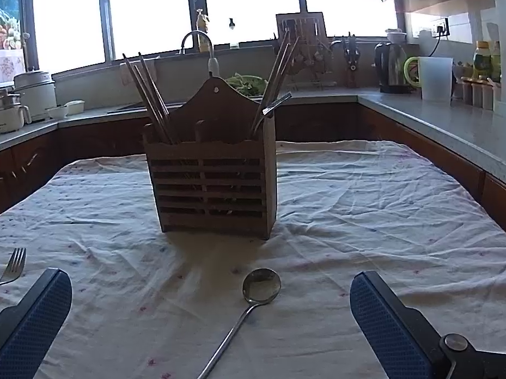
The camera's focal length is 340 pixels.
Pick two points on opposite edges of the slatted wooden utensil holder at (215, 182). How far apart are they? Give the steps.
Actual size ≈ 19.0 cm
Edges: (207, 79), (212, 231)
Size in the image = √((212 - 207)² + (231 - 79)²) = 152 px
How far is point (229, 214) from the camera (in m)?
0.392
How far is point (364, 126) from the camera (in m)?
1.205
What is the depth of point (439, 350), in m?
0.060
